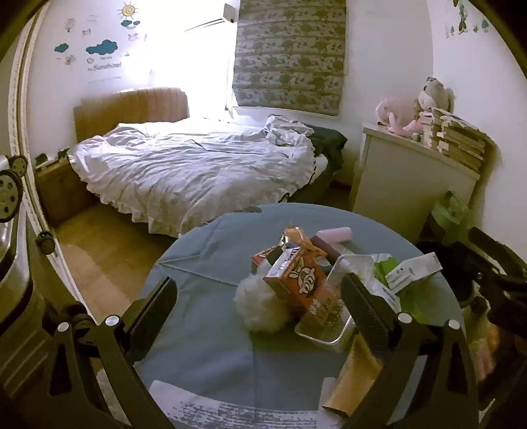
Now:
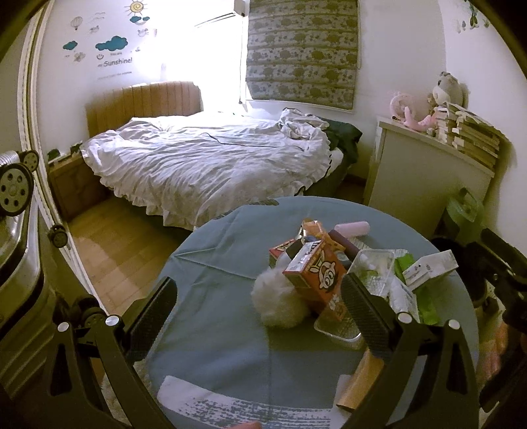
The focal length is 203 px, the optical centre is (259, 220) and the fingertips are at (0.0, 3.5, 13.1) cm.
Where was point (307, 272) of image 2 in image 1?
[286, 278]
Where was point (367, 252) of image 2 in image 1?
[349, 257]
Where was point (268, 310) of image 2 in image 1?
[251, 315]
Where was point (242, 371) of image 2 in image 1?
[228, 375]
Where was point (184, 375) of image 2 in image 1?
[173, 379]
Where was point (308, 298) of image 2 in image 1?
[289, 303]
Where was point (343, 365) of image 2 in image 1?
[326, 368]
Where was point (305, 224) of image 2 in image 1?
[287, 231]
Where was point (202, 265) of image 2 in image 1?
[186, 272]
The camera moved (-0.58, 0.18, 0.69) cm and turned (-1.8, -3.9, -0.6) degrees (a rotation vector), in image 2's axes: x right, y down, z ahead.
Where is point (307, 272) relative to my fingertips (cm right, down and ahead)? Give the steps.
In image 1: (286, 278)
Lens distortion: small
Without the rotation = (286, 278) rotated by (1.8, 3.9, 0.6) degrees = (299, 272)
Parallax in x = 299 - 307 = -8 px, too small to triangulate
Estimated depth ≈ 18.1 cm
Right of the camera ≈ 4.5 cm
Down from the camera ≈ 4.8 cm
From the fingertips = (right, down, depth) - fingertips = (4.5, 4.8, 18.1) - (0.0, 3.5, 13.1) = (4.5, 1.3, 5.0) cm
Between the fingers? no
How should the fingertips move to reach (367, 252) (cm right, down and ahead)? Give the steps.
In image 1: (349, 257)
Lens distortion: too large to triangulate
Estimated depth ≈ 30.7 cm
Right of the camera ≈ 18.4 cm
Down from the camera ≈ 5.4 cm
From the fingertips = (right, down, depth) - fingertips = (18.4, 5.4, 30.7) - (0.0, 3.5, 13.1) = (18.4, 1.9, 17.6) cm
Between the fingers? no
